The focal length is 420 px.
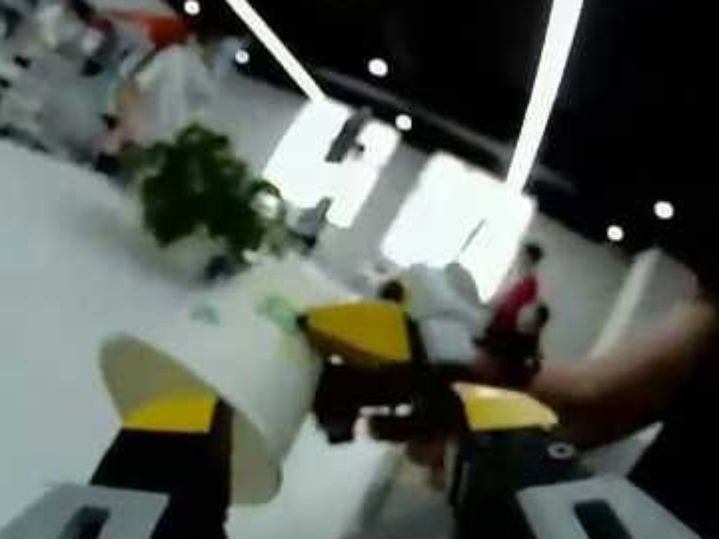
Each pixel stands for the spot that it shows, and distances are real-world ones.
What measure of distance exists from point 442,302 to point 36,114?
2731 millimetres

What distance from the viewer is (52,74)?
1.931m

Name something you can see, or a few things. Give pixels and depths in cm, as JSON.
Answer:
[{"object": "paper cup", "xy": [216, 384], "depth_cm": 10.8}]

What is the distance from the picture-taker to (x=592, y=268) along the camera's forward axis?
4.837 meters

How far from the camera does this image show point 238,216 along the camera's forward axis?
82.2cm

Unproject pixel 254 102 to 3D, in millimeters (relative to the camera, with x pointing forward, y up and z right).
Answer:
(5590, 2351, -1482)

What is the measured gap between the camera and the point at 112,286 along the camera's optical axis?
1.992 feet

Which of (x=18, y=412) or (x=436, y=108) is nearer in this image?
(x=18, y=412)

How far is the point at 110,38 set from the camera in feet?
11.795

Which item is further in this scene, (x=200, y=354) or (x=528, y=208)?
(x=528, y=208)

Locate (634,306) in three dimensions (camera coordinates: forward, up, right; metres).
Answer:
(4.262, -0.538, 3.228)

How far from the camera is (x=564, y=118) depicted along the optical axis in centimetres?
349.3

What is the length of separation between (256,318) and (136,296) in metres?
0.602

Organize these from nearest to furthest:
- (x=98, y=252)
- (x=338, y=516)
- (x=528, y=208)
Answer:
1. (x=338, y=516)
2. (x=98, y=252)
3. (x=528, y=208)

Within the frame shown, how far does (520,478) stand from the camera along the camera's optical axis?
0.076 m

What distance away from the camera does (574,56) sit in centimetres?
263.7

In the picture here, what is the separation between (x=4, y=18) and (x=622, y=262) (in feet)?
25.668

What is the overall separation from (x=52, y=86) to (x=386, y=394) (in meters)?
2.799
